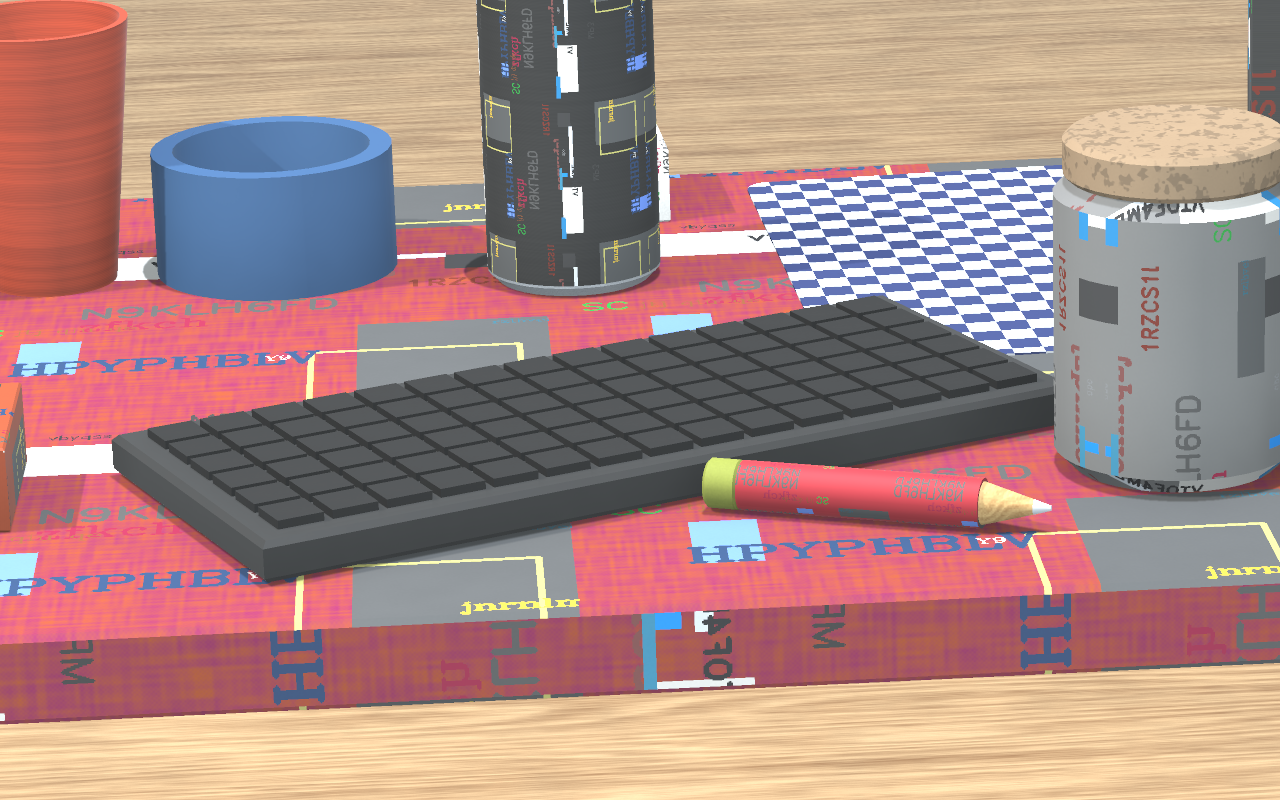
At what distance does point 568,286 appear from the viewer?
1.809 meters

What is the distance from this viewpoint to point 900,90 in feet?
15.299

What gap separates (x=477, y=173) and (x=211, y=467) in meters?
2.851

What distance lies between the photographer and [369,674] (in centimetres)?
149.3

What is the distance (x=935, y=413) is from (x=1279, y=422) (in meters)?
0.118

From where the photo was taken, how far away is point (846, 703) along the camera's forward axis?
10.278ft

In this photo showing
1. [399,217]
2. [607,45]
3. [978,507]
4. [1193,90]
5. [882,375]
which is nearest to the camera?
[978,507]

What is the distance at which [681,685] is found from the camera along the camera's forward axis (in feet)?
4.918

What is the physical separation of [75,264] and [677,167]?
260.1 centimetres

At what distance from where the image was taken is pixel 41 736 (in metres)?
3.123

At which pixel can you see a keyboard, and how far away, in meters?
(576, 433), 1.600 meters

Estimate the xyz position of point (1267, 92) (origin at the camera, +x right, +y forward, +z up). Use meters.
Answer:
(0.214, 1.644, 0.105)

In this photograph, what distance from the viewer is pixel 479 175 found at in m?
4.413

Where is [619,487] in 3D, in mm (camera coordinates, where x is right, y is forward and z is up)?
(-7, 1570, -29)

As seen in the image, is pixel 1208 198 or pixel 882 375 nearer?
pixel 1208 198

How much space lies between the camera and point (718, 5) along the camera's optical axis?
5030mm

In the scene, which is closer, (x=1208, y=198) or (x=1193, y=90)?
(x=1208, y=198)

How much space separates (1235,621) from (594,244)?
38.6 centimetres
